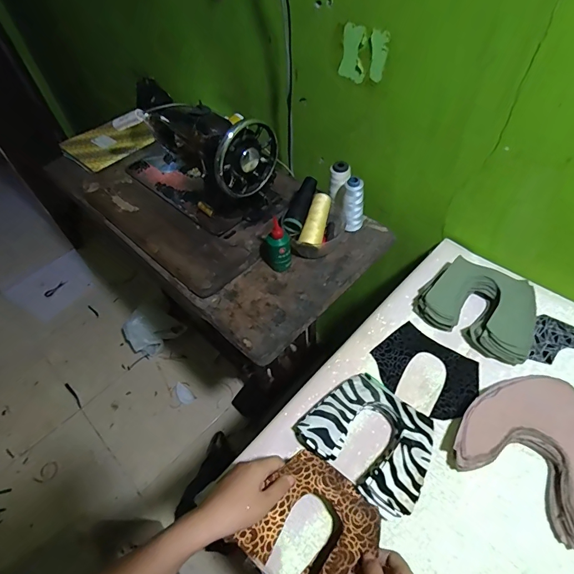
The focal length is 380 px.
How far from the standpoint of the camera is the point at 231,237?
2.467 ft

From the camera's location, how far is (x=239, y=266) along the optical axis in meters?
0.72

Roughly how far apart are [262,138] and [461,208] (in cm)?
37.3

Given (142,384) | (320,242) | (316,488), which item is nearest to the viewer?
(316,488)

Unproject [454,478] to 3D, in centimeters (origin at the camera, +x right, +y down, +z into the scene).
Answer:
(21.7, 24.7, 48.6)

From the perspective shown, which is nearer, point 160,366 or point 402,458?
point 402,458

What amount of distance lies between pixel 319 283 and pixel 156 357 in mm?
942

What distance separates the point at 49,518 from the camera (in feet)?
3.76

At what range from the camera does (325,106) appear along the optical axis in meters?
0.74

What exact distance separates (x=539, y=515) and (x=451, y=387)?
17.4 cm

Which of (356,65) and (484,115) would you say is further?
(356,65)

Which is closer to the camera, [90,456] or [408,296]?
[408,296]

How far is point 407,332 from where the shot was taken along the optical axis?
0.61 metres

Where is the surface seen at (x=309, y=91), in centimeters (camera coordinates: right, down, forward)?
(4.4, -38.5, 74.4)

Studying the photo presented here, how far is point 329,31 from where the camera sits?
0.63 m

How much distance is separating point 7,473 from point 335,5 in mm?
1545

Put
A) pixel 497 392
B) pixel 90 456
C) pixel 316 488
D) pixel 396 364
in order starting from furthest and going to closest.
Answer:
pixel 90 456 → pixel 396 364 → pixel 497 392 → pixel 316 488

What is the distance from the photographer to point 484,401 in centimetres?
51.3

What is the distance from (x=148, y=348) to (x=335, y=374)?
1.01 metres

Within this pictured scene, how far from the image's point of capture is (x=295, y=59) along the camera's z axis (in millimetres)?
698

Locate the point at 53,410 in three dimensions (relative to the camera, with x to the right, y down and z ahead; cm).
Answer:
(-82.6, 43.6, 133.1)

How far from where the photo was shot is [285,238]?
2.228ft

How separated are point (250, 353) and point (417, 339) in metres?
0.27
